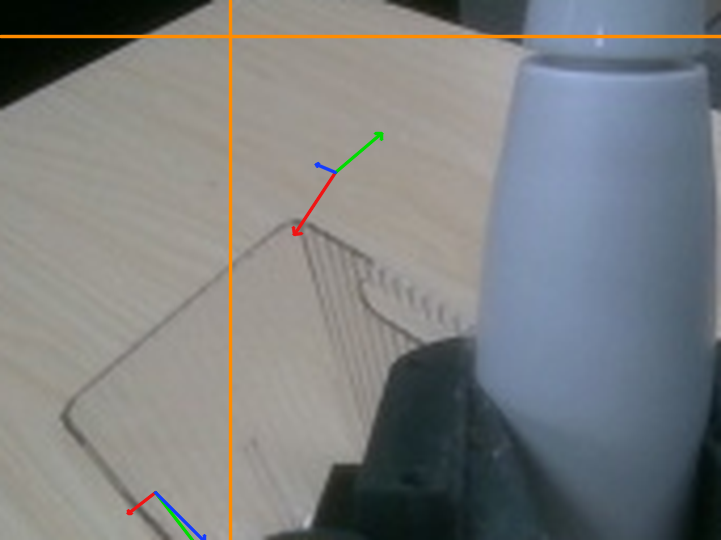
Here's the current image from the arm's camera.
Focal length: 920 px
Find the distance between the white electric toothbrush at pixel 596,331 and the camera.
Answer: 8.2 centimetres
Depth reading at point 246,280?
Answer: 28.7 centimetres
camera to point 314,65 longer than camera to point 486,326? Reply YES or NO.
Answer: YES
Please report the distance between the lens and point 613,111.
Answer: 8.0 centimetres
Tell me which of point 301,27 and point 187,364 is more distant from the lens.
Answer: point 301,27
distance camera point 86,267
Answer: 49.1 centimetres
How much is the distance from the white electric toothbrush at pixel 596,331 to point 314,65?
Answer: 54.4 centimetres
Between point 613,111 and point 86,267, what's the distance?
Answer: 44.1 centimetres
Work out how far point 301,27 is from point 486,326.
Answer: 58.5 centimetres
